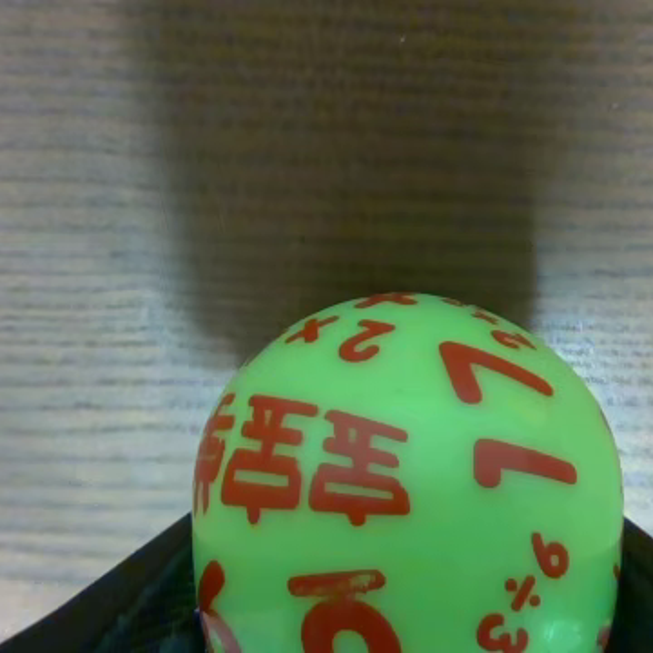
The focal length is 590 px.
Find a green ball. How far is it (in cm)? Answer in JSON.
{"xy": [410, 472], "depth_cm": 6.4}
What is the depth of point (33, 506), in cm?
13.5
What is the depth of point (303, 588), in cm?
6.3
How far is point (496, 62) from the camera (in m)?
0.099
